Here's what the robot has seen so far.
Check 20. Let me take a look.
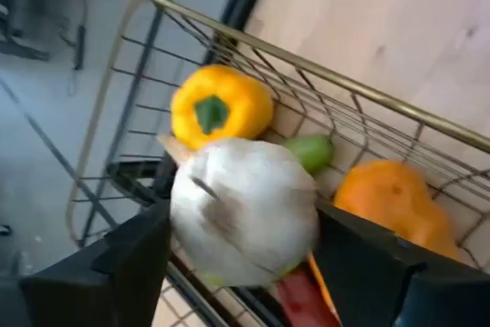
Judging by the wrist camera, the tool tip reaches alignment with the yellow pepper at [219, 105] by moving up.
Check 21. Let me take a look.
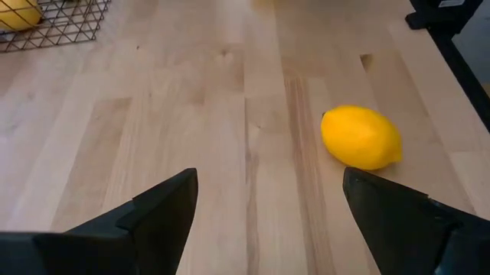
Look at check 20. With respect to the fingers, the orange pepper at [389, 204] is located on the right.
